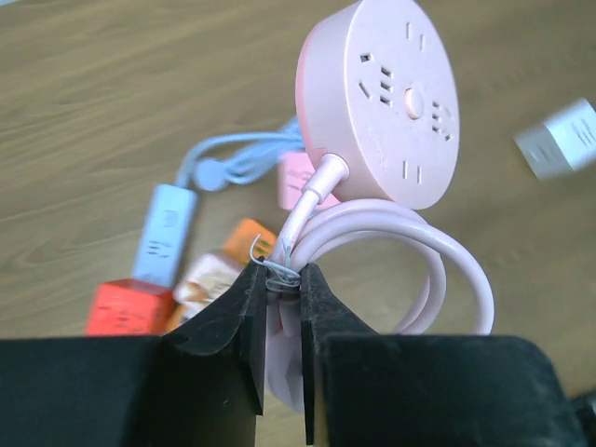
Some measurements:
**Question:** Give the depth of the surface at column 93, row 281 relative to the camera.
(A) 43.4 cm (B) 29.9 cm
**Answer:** A

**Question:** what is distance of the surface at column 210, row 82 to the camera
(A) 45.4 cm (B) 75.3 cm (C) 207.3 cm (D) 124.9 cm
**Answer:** A

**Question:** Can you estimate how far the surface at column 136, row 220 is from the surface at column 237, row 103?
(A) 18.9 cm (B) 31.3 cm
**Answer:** A

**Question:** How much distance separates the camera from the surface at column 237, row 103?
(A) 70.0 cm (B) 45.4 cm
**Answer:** B

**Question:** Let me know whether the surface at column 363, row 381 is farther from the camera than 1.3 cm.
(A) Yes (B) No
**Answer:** A

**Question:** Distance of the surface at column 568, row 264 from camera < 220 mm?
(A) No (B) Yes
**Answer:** A

